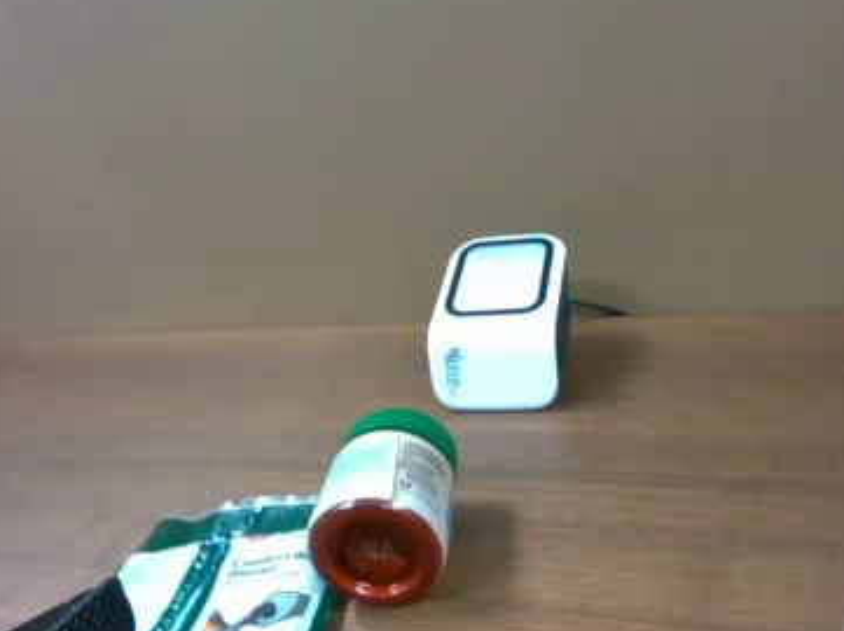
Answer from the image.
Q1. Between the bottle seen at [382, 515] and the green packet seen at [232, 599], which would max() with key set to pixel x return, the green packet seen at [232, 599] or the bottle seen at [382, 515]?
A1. The bottle.

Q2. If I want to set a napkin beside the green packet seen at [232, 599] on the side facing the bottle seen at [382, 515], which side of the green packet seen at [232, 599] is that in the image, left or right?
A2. Right.

